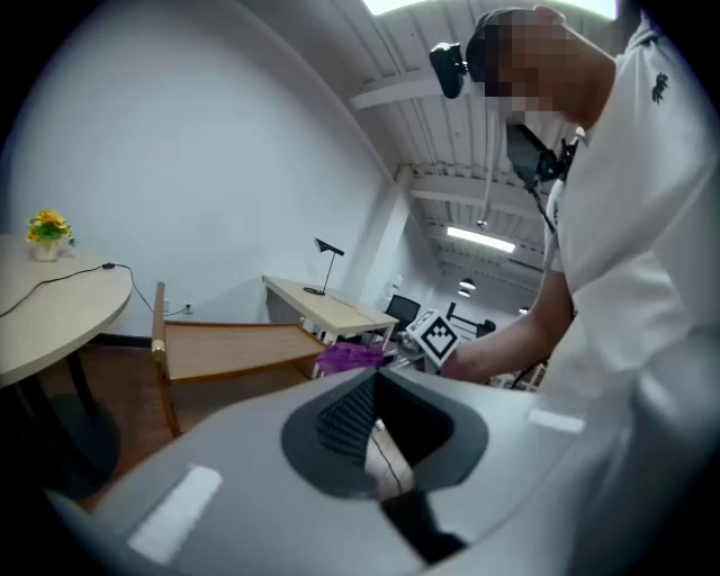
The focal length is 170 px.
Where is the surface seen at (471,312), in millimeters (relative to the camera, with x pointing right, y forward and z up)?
(3205, 4540, -764)

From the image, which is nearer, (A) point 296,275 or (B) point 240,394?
(B) point 240,394

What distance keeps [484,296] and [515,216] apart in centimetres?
286.6

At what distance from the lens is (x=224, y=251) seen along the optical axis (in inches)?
41.43

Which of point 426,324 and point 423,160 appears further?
point 423,160

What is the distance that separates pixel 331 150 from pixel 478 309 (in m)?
5.230

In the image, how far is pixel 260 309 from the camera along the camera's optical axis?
4.733ft

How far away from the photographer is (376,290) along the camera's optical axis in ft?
8.417

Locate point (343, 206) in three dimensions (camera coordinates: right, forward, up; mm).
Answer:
(-240, 1847, 931)

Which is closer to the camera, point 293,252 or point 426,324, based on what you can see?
point 426,324

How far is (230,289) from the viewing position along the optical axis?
117.1cm

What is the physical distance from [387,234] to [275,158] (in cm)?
167.7

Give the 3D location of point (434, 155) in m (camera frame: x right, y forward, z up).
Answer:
(0.946, 1.850, 1.764)

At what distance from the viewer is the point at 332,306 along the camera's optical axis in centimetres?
125.1

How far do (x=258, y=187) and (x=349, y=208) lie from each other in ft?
3.528

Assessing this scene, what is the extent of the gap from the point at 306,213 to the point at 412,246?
9.332ft

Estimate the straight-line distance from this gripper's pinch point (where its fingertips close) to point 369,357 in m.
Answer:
0.171

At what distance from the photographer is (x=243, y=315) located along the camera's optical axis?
132.2 cm

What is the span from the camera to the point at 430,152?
1.809 m

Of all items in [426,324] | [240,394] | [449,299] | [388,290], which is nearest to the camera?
[426,324]

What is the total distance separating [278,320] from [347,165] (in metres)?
1.836

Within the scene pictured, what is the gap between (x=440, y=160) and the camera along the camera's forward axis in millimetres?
1900

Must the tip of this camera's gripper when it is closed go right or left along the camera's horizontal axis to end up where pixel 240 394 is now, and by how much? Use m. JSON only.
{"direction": "left", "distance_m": 0.500}

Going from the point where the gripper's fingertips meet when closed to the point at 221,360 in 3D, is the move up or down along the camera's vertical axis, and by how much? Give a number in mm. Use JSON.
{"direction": "down", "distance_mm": 157}

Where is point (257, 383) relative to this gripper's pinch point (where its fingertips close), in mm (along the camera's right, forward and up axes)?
(-482, 507, -374)

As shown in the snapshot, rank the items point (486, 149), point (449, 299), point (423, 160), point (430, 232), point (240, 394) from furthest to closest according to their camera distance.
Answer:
point (449, 299) > point (430, 232) > point (423, 160) > point (486, 149) > point (240, 394)

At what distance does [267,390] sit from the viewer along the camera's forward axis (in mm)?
599
